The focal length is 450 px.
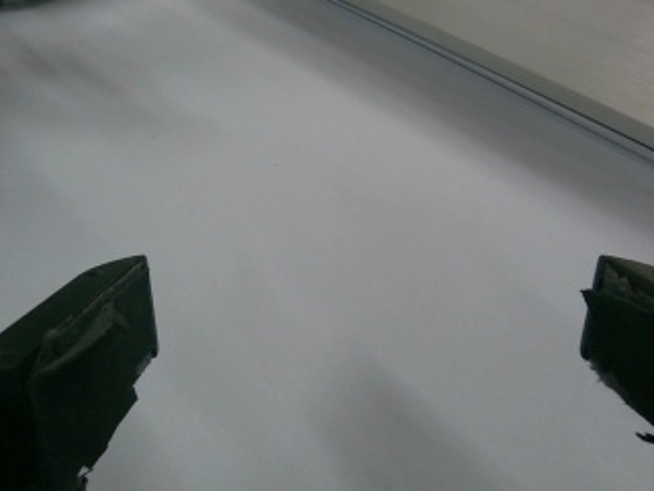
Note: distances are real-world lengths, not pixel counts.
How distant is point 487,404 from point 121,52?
28.5 centimetres

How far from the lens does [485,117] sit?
237 millimetres

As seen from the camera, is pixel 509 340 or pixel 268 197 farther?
pixel 268 197

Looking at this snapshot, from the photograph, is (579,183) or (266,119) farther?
(266,119)

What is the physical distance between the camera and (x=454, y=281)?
17.5cm

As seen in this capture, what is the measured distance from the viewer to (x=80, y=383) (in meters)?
0.064

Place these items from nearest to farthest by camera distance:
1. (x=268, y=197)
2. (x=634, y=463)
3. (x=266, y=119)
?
(x=634, y=463), (x=268, y=197), (x=266, y=119)

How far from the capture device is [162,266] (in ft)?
0.592

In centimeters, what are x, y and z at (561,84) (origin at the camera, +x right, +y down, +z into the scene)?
(12.0, -8.3, 22.7)

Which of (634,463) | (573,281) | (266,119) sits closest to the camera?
(634,463)

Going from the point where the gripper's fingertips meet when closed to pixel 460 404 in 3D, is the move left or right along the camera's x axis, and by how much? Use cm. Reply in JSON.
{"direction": "right", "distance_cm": 3.5}

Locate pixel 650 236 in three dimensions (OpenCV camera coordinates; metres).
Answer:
(0.138, -0.004, 0.187)

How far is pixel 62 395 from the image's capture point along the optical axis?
0.200 ft

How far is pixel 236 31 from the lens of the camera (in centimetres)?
29.3

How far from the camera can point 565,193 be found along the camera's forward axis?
0.203m

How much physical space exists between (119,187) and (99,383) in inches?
6.31

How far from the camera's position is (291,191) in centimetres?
20.6

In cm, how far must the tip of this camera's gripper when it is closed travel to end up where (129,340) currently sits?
5.7

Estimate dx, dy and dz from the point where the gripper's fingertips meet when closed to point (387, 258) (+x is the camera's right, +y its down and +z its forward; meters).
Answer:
(0.016, -0.001, 0.070)

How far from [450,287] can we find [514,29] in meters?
0.181

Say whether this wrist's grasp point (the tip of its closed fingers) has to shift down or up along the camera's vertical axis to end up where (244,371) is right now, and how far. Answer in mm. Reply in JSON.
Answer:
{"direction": "down", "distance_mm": 37}

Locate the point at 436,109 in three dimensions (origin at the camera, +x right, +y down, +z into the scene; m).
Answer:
(0.060, -0.074, 0.241)

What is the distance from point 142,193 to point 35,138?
0.251ft

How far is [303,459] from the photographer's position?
137mm

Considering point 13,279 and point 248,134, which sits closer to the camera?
point 13,279

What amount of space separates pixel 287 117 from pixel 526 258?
13.9cm

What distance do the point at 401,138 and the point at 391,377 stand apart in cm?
12.6
